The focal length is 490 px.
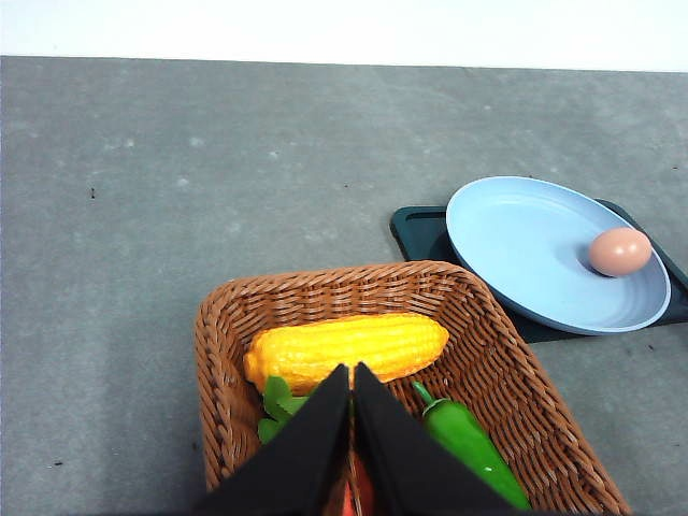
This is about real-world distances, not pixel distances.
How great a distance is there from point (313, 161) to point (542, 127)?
0.35 m

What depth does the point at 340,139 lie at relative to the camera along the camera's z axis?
22.94 inches

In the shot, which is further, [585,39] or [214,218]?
[585,39]

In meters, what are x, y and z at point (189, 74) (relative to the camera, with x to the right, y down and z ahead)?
(-0.218, -0.237, 0.637)

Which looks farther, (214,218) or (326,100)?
(326,100)

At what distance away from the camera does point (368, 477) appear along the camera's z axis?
92mm

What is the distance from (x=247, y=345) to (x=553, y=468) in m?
0.20

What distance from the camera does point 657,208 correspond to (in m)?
0.59

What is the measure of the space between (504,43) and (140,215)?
644 millimetres

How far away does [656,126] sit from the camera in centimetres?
75.9

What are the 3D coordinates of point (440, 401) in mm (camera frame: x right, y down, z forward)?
(51, 88, 300)

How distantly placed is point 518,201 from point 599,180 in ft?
0.53

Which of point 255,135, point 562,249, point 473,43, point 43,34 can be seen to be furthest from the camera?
point 473,43

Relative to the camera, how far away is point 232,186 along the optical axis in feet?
1.59

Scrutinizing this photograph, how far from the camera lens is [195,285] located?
1.279ft

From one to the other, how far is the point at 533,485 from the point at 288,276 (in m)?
0.19

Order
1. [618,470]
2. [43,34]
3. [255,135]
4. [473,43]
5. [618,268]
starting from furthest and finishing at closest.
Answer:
1. [473,43]
2. [43,34]
3. [255,135]
4. [618,268]
5. [618,470]

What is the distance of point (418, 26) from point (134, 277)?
22.46 inches

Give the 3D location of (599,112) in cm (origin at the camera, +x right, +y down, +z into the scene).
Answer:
(37.5, -22.5, 76.2)

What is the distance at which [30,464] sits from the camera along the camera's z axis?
0.906 feet

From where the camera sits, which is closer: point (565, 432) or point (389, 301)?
point (565, 432)

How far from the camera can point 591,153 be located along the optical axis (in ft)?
2.17

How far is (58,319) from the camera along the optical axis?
348mm
